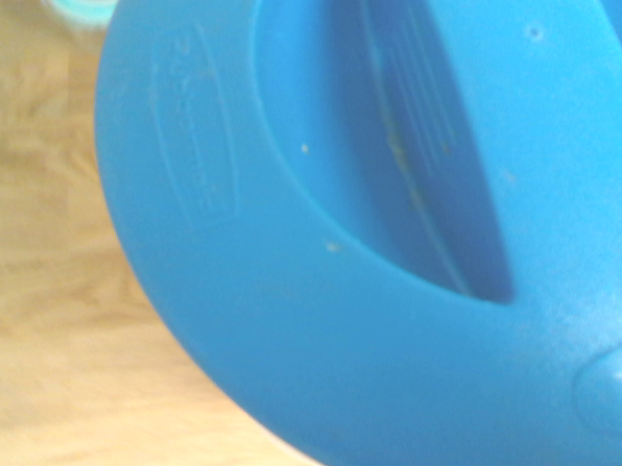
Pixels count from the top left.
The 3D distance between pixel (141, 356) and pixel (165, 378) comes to 2cm.
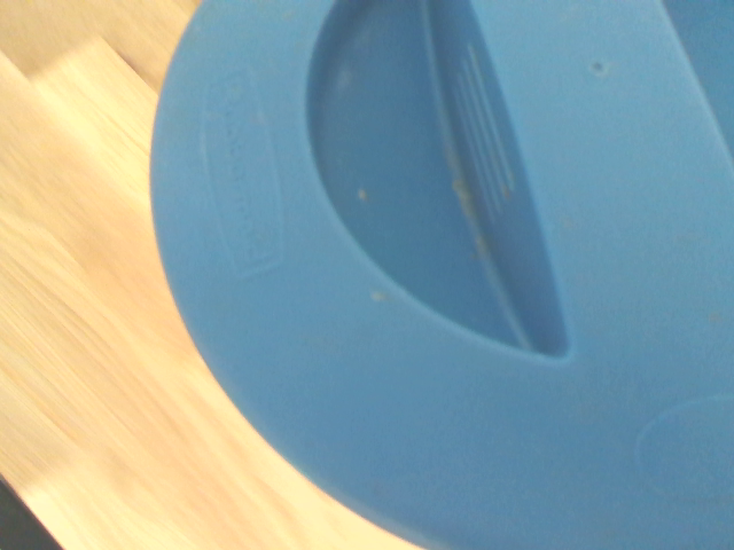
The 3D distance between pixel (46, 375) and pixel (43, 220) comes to 9cm.
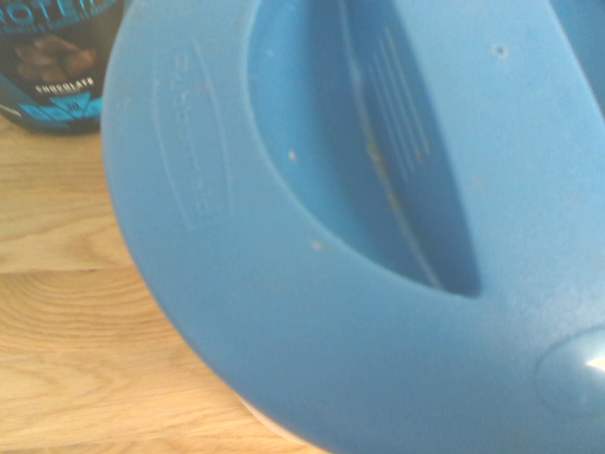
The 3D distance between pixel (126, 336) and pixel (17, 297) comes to 7cm.
